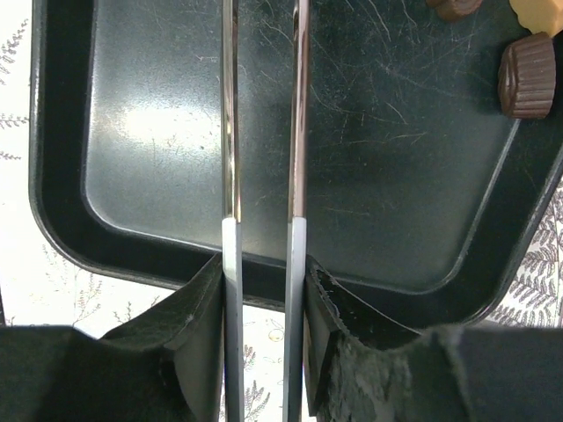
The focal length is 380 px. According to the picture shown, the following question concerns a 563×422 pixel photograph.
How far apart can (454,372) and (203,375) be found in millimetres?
55

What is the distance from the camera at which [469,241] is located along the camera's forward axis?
21.1 centimetres

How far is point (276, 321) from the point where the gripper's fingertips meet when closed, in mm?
91

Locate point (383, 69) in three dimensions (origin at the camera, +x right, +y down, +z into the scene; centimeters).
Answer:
(4.9, -6.8, 18.4)

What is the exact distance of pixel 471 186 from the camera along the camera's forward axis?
20.2 centimetres

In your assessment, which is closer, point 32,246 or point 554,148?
point 554,148

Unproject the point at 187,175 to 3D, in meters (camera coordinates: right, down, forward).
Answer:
(-0.049, -0.019, 0.198)

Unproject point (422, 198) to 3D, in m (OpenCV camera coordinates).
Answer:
(0.074, -0.007, 0.204)

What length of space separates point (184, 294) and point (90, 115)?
0.442 ft

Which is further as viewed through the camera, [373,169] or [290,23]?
[373,169]

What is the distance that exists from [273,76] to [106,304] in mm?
162

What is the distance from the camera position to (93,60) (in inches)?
7.07

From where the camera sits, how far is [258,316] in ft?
0.741

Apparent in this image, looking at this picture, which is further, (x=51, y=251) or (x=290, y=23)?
(x=51, y=251)

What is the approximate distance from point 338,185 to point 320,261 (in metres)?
0.044

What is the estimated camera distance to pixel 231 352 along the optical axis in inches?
4.39

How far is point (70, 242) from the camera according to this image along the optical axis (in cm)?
18.7

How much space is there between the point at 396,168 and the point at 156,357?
6.88 inches

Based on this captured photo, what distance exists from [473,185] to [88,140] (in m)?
0.201

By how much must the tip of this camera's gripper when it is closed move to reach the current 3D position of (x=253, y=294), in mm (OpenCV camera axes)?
(-8, 23, 46)

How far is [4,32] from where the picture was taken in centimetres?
17.7

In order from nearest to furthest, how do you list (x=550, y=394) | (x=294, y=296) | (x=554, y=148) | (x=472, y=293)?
(x=550, y=394), (x=294, y=296), (x=554, y=148), (x=472, y=293)

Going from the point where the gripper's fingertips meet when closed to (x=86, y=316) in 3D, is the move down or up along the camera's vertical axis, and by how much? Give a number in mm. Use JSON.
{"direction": "down", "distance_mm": 44}

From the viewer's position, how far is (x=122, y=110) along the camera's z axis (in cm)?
18.8

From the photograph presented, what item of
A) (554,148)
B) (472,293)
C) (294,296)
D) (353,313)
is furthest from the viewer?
(472,293)

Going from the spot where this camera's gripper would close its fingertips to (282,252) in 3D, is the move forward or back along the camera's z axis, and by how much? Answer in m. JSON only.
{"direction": "forward", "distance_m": 0.063}

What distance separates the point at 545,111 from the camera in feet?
0.562
